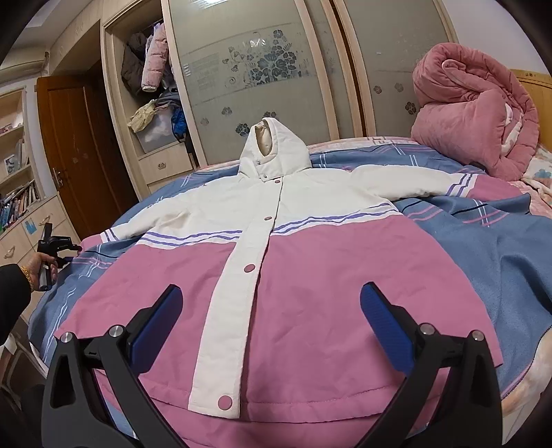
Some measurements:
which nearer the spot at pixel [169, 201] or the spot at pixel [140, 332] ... The spot at pixel [140, 332].
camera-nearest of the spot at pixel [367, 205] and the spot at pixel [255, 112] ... The spot at pixel [367, 205].
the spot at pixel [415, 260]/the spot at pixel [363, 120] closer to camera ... The spot at pixel [415, 260].
